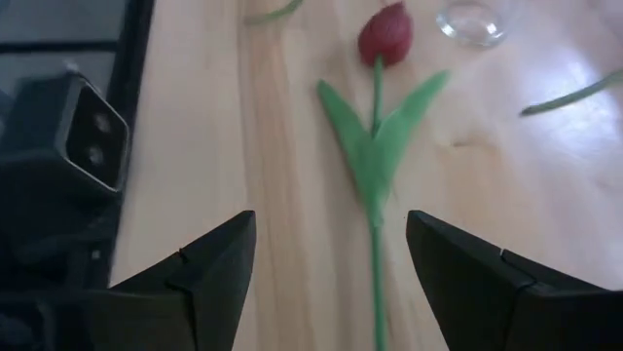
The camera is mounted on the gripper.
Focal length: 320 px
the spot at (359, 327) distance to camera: 14.8 centimetres
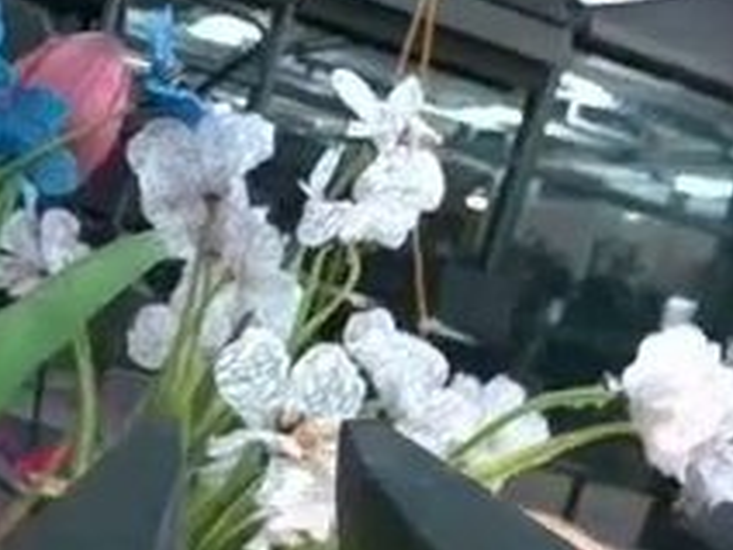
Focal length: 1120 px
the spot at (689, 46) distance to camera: 501.8 centimetres
